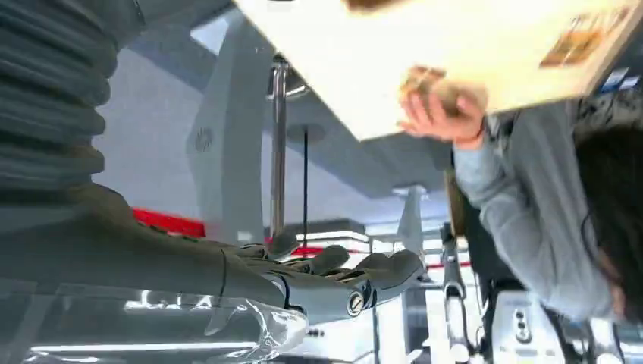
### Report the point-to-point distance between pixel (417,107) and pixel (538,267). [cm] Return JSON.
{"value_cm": 38.2}

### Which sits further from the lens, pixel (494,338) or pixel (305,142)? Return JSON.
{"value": "pixel (305,142)"}

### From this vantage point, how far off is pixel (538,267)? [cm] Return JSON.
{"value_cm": 58.7}

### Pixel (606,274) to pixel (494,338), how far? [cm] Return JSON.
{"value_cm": 123.0}

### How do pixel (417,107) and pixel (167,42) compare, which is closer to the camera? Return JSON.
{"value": "pixel (417,107)"}

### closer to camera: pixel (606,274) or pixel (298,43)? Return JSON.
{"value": "pixel (298,43)"}

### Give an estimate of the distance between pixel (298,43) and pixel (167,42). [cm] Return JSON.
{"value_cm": 129.0}

